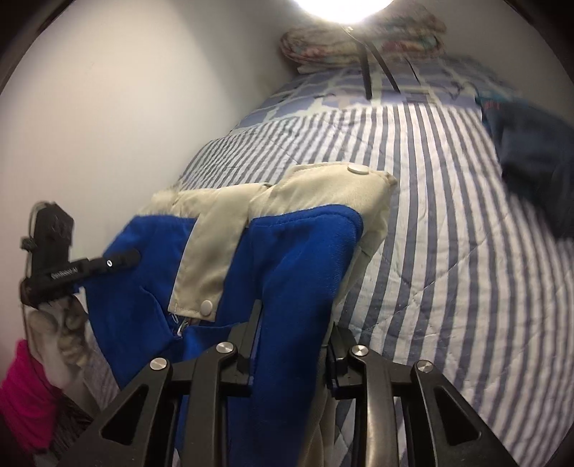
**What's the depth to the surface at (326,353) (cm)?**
~8.5 centimeters.

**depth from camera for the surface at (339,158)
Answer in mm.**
~305 millimeters.

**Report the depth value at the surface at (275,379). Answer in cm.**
~8.1 centimeters.

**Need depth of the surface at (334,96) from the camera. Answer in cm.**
~48.3 centimeters.

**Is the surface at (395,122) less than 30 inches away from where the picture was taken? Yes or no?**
Yes.

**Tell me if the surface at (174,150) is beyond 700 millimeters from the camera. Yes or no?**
No.

